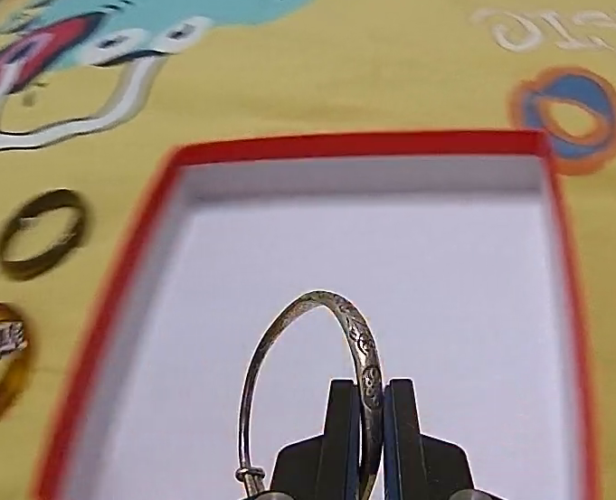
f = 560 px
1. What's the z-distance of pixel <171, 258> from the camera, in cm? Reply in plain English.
The distance between the camera and pixel <171, 258> comes out to 30.0cm.
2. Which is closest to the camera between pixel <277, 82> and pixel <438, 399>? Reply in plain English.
Between pixel <277, 82> and pixel <438, 399>, the one that comes first in depth is pixel <438, 399>.
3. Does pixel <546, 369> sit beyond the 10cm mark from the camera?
yes
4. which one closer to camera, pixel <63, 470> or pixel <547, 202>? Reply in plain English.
Between pixel <63, 470> and pixel <547, 202>, the one more in the foreground is pixel <63, 470>.
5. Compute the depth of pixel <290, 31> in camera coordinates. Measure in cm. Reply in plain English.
In this image, the depth of pixel <290, 31> is roughly 47.8cm.
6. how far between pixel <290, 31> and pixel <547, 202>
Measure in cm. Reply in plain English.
The vector from pixel <290, 31> to pixel <547, 202> has a length of 31.6cm.
